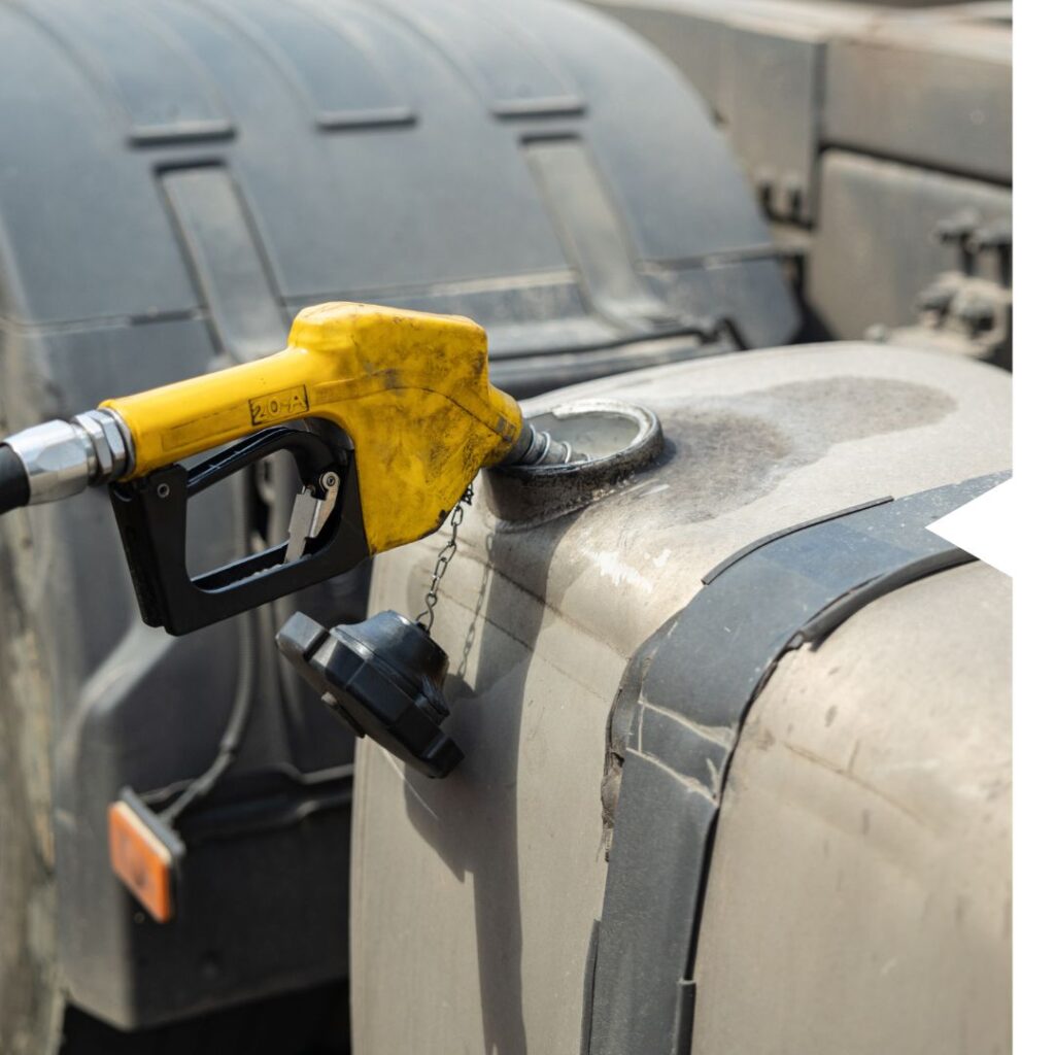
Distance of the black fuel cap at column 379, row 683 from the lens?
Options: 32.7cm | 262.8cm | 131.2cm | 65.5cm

131.2cm

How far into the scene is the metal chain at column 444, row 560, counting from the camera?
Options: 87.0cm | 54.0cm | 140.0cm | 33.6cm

140.0cm

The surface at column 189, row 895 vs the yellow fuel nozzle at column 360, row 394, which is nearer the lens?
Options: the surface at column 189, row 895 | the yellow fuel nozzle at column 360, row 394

the yellow fuel nozzle at column 360, row 394

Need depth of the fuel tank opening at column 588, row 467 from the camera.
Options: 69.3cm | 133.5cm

133.5cm

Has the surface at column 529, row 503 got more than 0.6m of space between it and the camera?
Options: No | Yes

Yes

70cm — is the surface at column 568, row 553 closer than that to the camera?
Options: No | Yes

No

